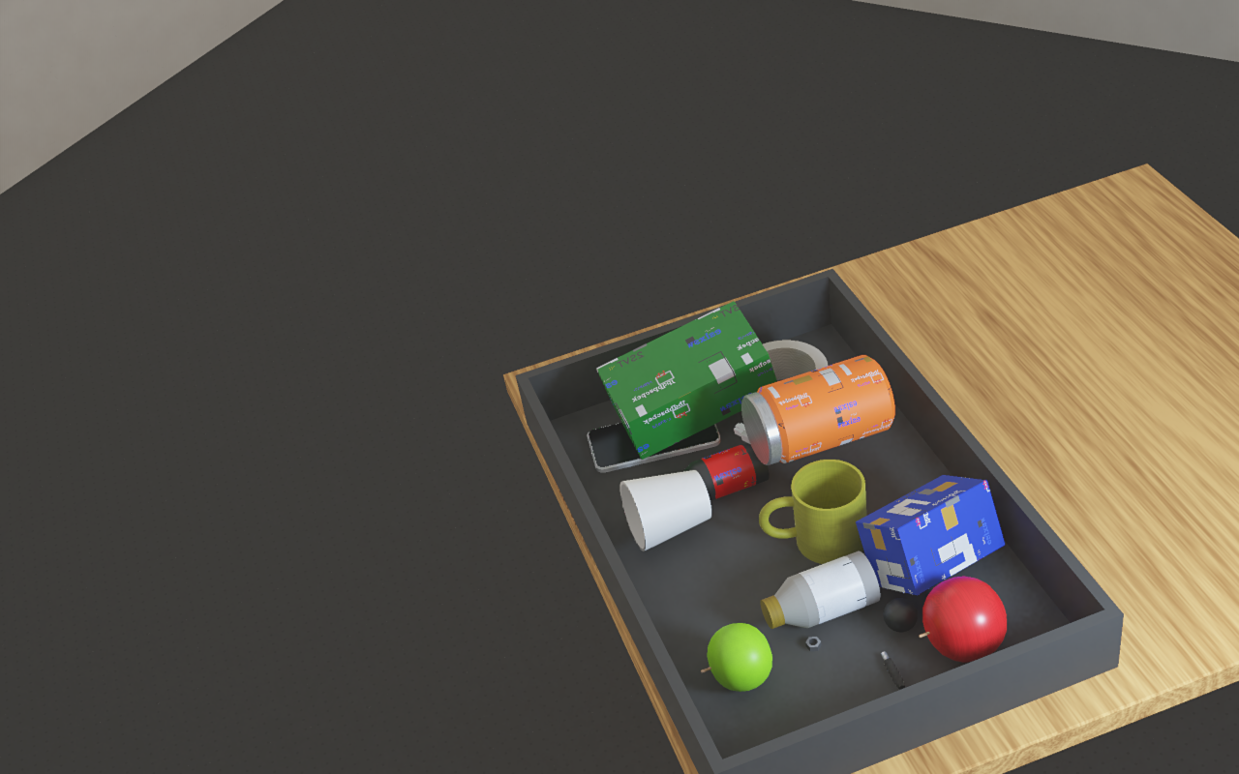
Input: Which is at less depth: the box @ (686, 379) or the spot at (1046, 771)?
Output: the box @ (686, 379)
Input: Which is at less depth: the spot at (698, 459) or the spot at (670, 766)?
Output: the spot at (698, 459)
Input: What's the camera depth reading for the mug @ (818, 524)?
Output: approximately 1.56 m
Input: How far off is the jar @ (818, 410) from whoever took this picture?
Output: approximately 1.60 m
